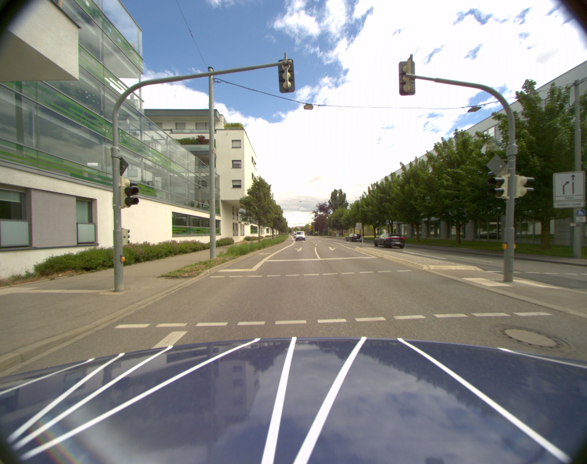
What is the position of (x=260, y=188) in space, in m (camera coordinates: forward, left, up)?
(22.43, 3.75, 5.00)

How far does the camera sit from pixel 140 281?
25.1 ft

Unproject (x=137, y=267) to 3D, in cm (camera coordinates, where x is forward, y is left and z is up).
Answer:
(1062, 809, -173)

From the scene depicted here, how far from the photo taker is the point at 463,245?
20.8 metres

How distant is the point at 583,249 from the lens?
1455cm

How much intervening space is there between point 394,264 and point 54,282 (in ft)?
43.5

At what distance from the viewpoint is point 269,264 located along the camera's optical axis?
1151 cm

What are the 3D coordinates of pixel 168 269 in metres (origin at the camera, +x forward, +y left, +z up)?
(10.16, 6.24, -1.71)

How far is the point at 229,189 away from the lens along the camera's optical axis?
29211mm

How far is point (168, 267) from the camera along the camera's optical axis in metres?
10.7

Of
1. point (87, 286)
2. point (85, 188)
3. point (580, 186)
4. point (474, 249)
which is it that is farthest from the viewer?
point (474, 249)

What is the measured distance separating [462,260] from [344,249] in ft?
29.5

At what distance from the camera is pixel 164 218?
52.6ft

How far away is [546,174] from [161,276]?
73.3 feet

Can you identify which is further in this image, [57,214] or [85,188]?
[85,188]

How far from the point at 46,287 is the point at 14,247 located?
246 centimetres

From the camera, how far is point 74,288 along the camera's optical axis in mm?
6498

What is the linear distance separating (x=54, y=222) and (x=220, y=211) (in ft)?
67.2

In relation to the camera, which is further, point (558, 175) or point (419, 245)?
point (419, 245)

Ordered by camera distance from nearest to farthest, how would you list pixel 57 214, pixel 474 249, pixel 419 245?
pixel 57 214 → pixel 474 249 → pixel 419 245

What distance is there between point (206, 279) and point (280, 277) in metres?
2.85

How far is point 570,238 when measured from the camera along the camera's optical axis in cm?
1852

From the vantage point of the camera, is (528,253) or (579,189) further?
(528,253)
